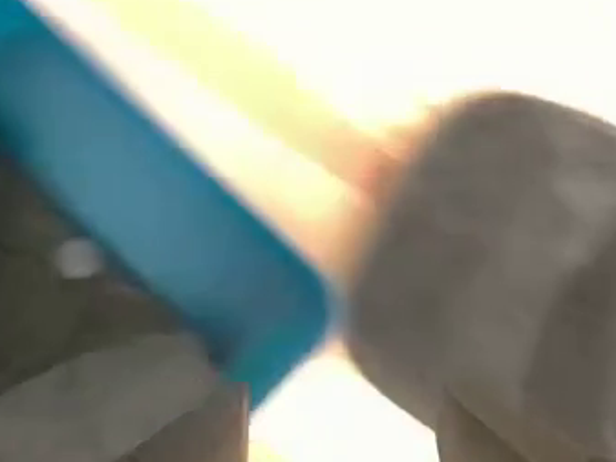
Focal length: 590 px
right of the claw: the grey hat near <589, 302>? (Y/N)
Y
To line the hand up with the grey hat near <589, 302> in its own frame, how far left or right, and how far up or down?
Move the gripper 11.3 centimetres right and 3.0 centimetres down.
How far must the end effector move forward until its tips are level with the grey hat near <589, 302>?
Around 13.5 centimetres to go.
